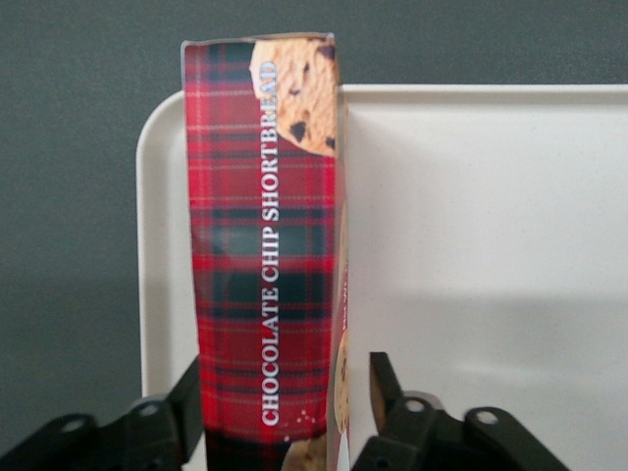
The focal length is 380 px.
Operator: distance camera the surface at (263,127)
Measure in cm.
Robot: 8.8
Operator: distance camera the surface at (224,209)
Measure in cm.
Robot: 9.0
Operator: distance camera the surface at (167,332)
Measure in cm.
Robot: 19.5
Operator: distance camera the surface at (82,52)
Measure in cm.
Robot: 18.9
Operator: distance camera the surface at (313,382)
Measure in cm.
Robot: 9.4
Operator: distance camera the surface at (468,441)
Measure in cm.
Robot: 10.1
